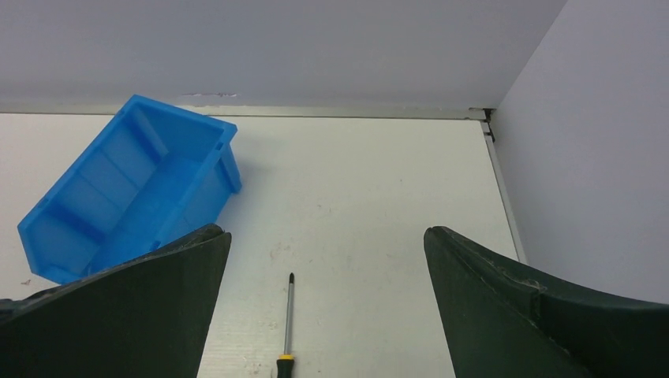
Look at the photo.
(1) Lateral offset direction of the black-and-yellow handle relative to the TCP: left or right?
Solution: left
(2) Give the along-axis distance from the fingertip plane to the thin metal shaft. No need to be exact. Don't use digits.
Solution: one hundred eleven millimetres
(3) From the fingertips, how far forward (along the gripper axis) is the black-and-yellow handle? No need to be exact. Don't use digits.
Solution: fifteen millimetres
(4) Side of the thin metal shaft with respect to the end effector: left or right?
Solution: left
